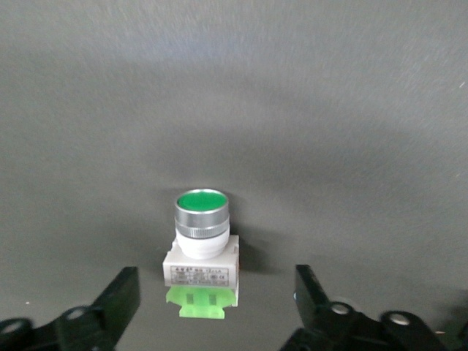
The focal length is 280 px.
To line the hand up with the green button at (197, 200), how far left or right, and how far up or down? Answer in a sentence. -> Adjust 0.9 cm left and 5.2 cm up.
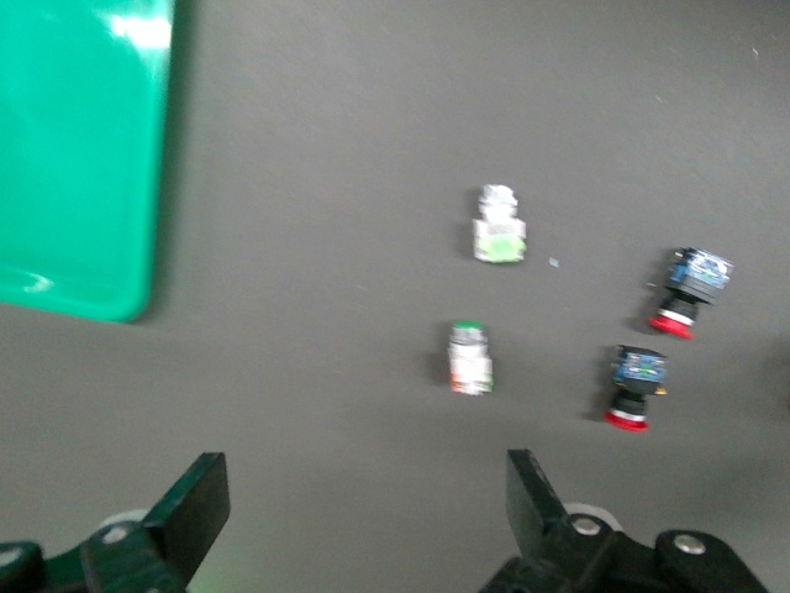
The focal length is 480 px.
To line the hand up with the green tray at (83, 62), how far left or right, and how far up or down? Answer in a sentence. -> Adjust 26.0 cm left and 24.5 cm up.
